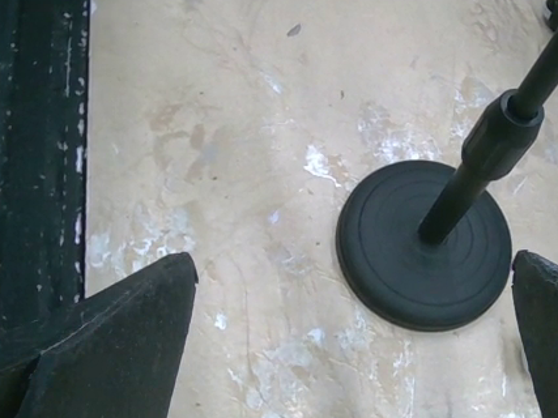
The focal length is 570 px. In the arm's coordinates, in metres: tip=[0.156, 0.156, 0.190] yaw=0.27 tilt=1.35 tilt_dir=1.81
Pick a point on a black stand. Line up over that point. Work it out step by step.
Black stand: pixel (421, 235)
Where the gripper would land: (297, 416)
Gap right in the image ≈ 0.067 m
Gap up in the image ≈ 0.100 m
Image right, in the arm's axes = (cos(yaw), sin(yaw)) = (cos(0.27), sin(0.27)) = (0.964, 0.267)
Image up, in the arm's axes = (-sin(yaw), cos(yaw)) = (-0.267, 0.964)
Move = gap right · image right + gap up · image up = 0.067 · (0.964, 0.267) + 0.100 · (-0.267, 0.964) = (0.038, 0.114) m
Target = tip + move = (0.156, 0.156) + (0.038, 0.114) = (0.194, 0.270) m
Length of the move = √(0.038² + 0.114²) = 0.120 m
Lined up before moving (within 0.02 m)? 0.120 ≥ 0.02, so no
